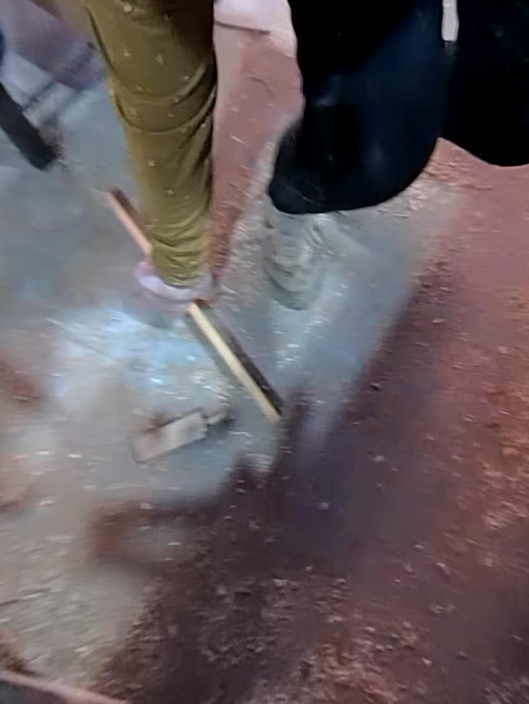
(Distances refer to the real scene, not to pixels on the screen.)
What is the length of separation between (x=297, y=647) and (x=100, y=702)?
0.932ft

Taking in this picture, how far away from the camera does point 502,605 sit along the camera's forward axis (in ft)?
1.993

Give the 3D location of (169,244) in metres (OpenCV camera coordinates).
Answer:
(-0.114, -0.130, 0.495)

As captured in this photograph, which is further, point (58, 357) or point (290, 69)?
point (290, 69)

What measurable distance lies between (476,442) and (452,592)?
0.227 meters

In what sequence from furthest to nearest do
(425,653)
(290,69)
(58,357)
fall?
(290,69)
(58,357)
(425,653)

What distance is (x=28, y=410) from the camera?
0.672m

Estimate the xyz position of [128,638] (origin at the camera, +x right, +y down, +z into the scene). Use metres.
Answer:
(-0.198, 0.418, 0.598)

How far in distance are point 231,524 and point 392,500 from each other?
250mm

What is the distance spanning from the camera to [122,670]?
590mm

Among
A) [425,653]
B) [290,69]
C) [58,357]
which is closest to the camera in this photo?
[425,653]

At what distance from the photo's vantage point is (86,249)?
74.1 centimetres

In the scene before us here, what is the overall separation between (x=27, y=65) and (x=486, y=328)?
902 millimetres

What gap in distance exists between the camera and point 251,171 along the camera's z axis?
0.772 m

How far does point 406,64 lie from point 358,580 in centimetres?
63.4

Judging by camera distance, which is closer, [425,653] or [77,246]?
[425,653]

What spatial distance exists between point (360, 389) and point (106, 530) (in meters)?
0.452

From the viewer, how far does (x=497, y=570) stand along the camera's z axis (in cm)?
61.6

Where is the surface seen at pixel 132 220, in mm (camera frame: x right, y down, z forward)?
(-223, -223, 697)

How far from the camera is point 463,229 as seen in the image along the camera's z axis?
751 mm

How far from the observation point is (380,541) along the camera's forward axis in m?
0.623

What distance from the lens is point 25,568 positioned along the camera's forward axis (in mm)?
613
